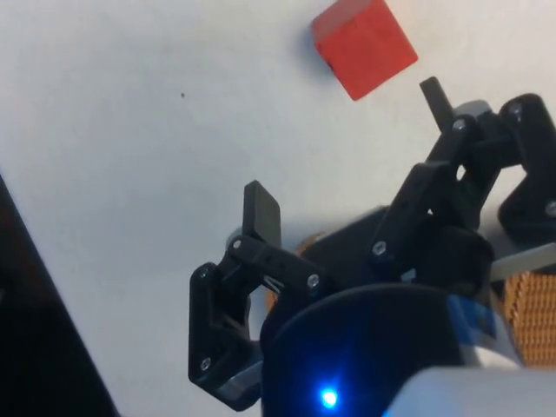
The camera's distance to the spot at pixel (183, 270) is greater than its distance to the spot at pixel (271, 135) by 0.088 metres.
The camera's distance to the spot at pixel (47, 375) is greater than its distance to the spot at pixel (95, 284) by 0.959 metres.
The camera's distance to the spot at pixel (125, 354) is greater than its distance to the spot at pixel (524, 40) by 0.211 metres.
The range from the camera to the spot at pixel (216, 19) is 0.370 metres.
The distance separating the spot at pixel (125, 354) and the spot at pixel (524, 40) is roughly 0.487 metres.
